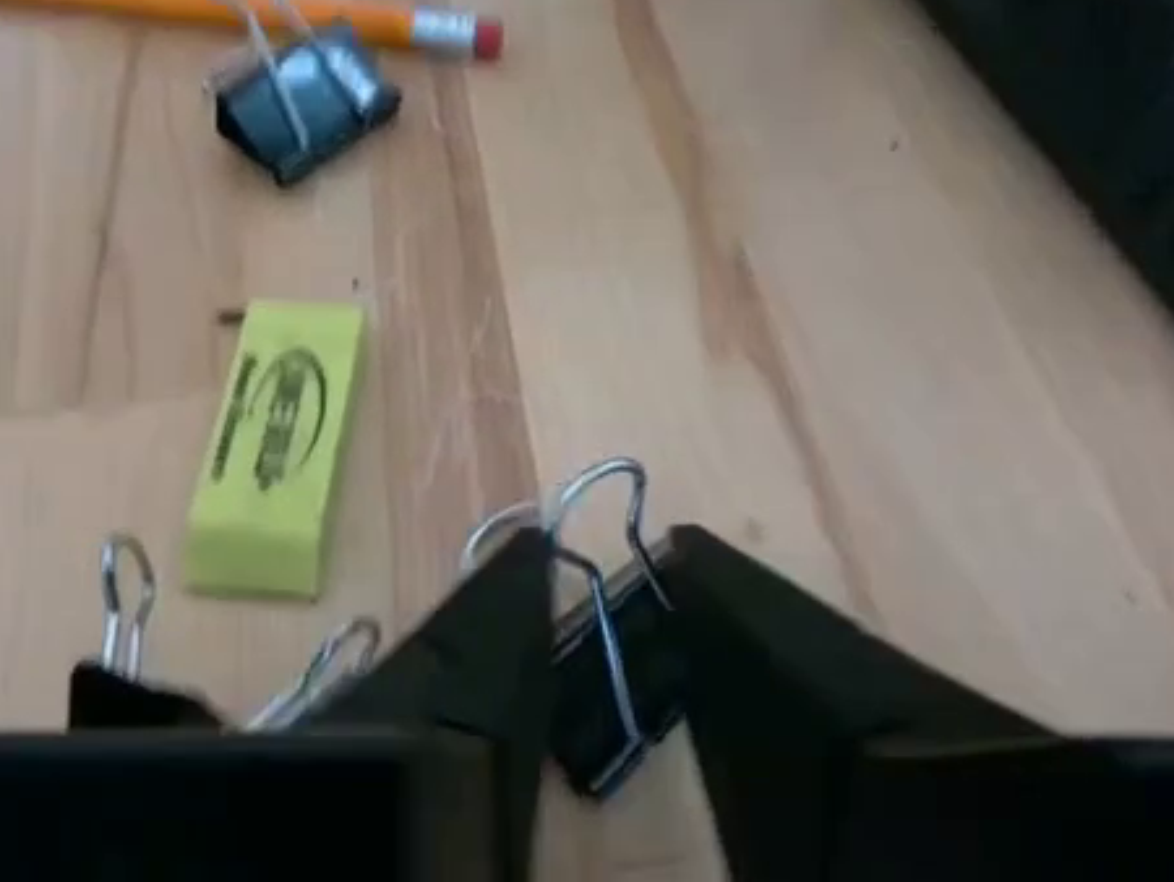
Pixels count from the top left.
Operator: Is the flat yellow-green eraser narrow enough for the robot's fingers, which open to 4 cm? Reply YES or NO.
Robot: YES.
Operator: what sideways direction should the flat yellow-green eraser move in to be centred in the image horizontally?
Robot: Right.
